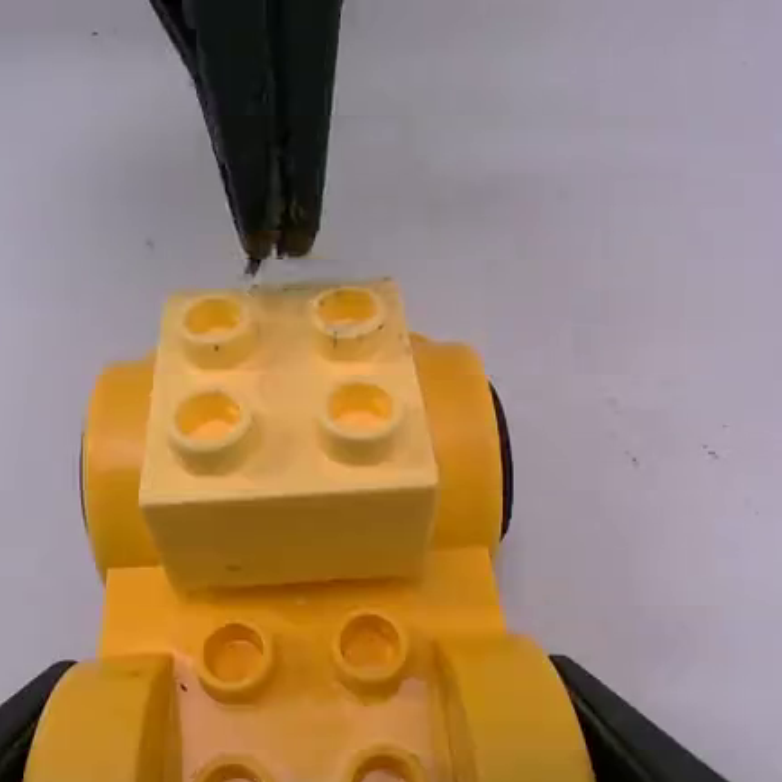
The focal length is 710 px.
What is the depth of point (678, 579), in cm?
11.3
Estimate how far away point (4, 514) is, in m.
0.123
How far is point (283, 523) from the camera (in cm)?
8.1
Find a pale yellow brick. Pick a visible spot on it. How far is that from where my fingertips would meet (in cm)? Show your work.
Where the fingertips would meet: pixel (319, 699), depth ~ 9.5 cm
Pale yellow brick: pixel (283, 400), depth ~ 8.4 cm
Forward = object depth - fingertip depth = 8.4 - 9.5 = -1.1 cm
Right of the fingertips ~ -0.4 cm
Down from the fingertips ~ -4.0 cm
Straight-line distance = sqrt(forward**2 + right**2 + down**2) = sqrt((-1.1)**2 + (-0.4)**2 + (-4.0)**2) = 4.2 cm
